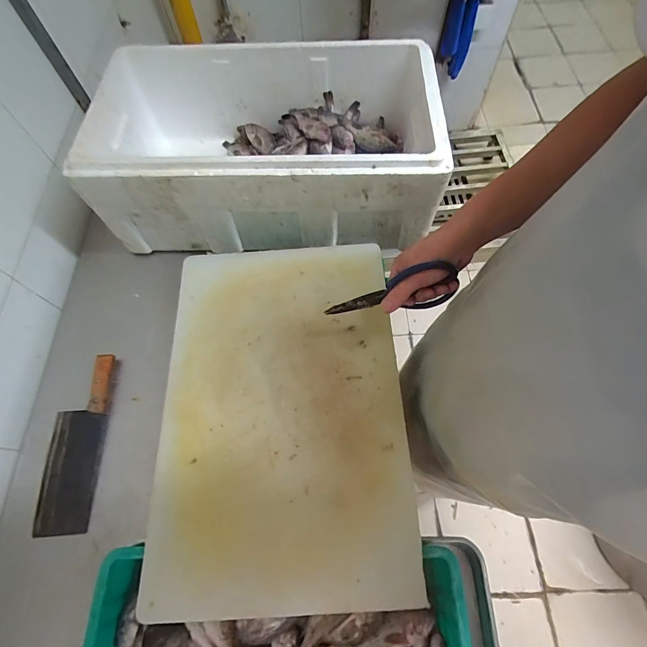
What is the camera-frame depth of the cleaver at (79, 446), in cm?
67.8
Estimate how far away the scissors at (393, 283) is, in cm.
55.1
